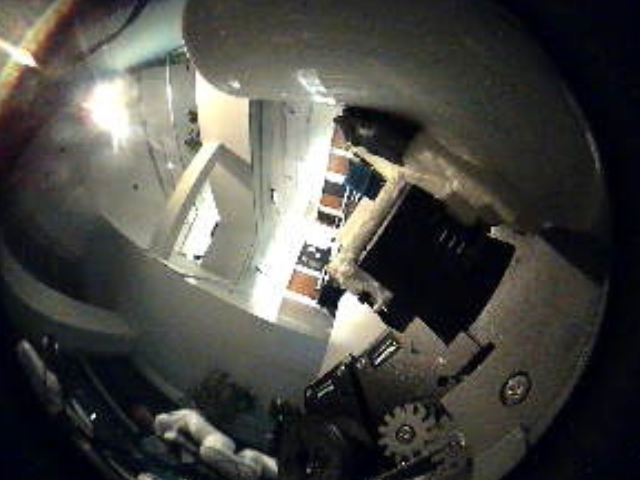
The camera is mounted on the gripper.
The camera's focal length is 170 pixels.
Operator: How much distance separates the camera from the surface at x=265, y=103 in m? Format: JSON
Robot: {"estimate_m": 3.0}
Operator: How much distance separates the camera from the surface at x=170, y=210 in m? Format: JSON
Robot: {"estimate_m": 2.6}
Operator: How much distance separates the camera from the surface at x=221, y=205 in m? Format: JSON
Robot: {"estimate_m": 4.3}
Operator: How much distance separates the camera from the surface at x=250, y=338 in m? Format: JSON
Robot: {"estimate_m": 1.9}
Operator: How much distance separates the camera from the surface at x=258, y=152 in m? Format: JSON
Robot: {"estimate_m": 3.6}
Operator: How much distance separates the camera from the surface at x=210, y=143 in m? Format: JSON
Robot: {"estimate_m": 3.4}
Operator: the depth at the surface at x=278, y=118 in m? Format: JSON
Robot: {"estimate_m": 3.7}
